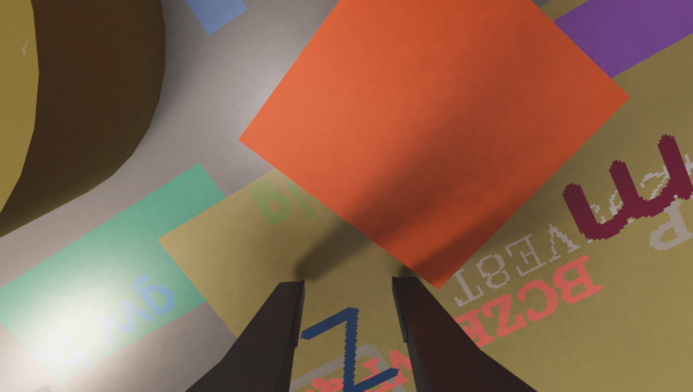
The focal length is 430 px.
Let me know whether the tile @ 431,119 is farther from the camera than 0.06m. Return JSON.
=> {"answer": true}
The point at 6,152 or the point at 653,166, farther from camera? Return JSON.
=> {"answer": "point at 653,166"}
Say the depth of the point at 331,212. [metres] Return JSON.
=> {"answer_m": 0.125}
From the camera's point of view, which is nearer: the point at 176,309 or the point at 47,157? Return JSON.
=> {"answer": "point at 47,157"}
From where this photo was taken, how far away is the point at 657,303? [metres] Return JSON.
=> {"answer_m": 0.133}
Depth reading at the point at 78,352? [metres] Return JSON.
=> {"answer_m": 0.142}
